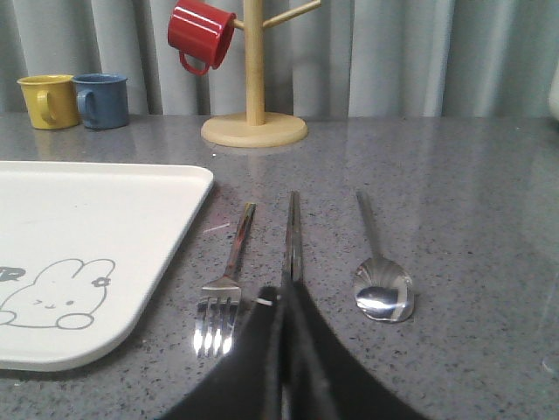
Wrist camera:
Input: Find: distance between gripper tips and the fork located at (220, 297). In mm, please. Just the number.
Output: 142
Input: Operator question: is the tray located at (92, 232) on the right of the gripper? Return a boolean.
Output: False
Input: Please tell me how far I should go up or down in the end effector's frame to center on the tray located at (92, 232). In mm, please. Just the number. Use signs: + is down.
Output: 72
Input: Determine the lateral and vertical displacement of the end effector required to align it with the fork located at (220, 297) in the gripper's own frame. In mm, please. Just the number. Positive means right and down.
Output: -37, 71
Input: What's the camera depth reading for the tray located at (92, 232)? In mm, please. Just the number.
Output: 339
